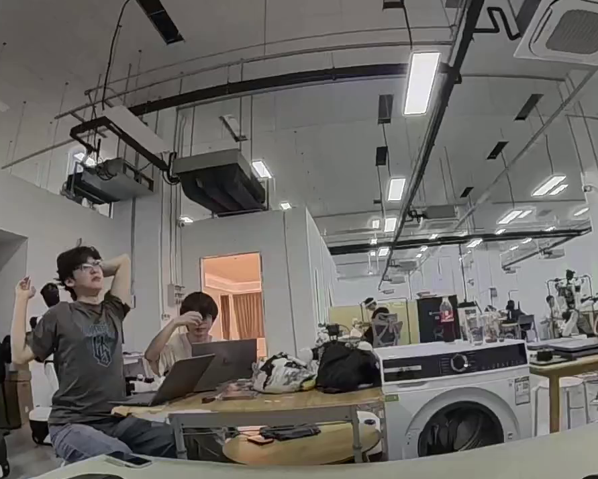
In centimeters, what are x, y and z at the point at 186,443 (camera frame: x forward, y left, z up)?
(155.7, 54.4, -92.0)

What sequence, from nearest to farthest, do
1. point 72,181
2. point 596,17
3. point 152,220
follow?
point 596,17, point 72,181, point 152,220

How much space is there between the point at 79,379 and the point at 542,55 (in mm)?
4259

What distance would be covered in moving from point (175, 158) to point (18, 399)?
4.146 metres

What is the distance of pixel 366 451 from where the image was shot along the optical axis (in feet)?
4.362

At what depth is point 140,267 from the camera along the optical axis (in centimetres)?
614.9

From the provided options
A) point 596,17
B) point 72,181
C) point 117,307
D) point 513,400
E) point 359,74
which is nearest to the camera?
point 513,400

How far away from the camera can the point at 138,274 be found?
6119 millimetres

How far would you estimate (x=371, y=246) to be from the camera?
8.643 m

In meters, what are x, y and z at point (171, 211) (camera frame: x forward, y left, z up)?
(6.649, 2.279, 0.536)

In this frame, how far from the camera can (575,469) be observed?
24.33 inches

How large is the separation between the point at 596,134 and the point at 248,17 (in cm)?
611.9

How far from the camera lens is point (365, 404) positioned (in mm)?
1148

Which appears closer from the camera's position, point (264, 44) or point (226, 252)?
point (264, 44)

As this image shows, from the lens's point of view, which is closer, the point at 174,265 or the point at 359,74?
the point at 359,74

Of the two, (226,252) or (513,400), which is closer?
(513,400)

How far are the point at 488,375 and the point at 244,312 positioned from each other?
5.610m

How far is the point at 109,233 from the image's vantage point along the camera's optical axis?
19.579ft

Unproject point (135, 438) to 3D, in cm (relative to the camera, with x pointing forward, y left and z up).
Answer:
(144.5, 75.1, -84.4)

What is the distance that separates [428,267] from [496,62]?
15.273 ft

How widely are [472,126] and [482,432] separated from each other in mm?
8053

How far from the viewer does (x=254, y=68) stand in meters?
5.756

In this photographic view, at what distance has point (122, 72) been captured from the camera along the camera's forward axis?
18.802ft
